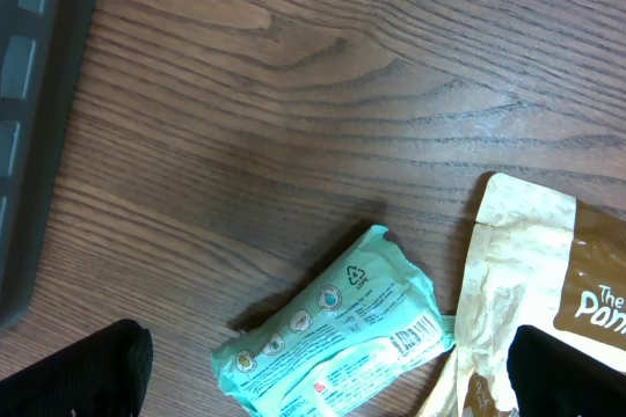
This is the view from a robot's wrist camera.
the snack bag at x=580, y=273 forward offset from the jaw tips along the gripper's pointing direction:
70 mm
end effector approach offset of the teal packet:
75 mm
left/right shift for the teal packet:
19 mm right
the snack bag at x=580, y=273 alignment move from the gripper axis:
118 mm right, 30 mm down
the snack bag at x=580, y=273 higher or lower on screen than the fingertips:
higher
